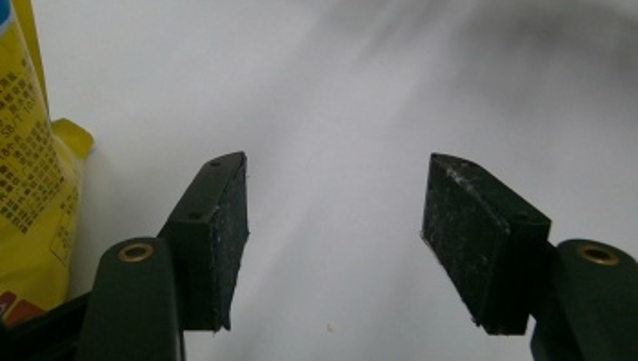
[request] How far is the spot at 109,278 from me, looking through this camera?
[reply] about 0.063 meters
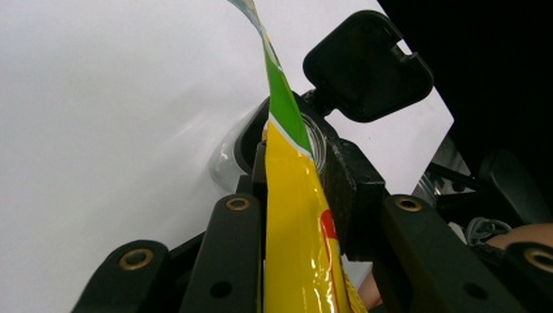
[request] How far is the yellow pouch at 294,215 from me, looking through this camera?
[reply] about 0.077 meters
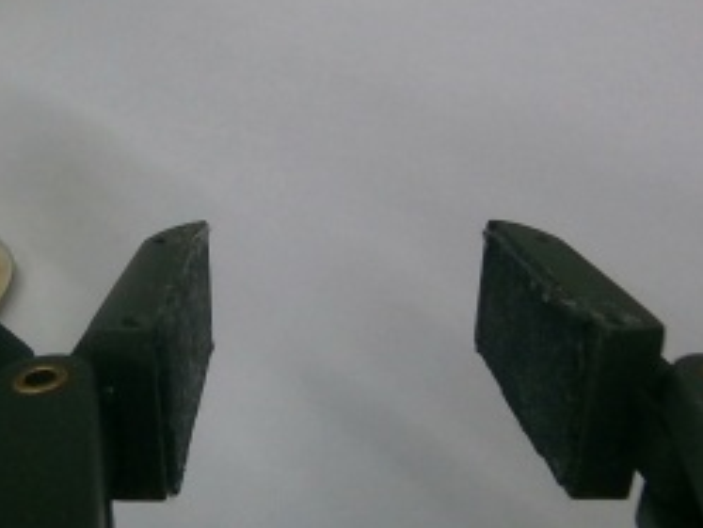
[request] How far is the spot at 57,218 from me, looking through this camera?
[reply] about 0.202 meters
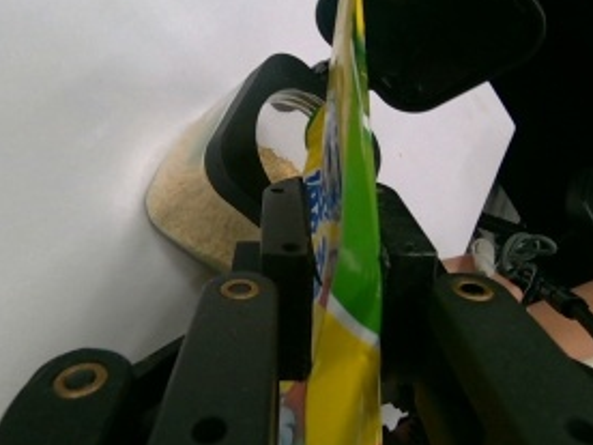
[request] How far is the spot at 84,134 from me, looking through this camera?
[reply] about 0.219 meters
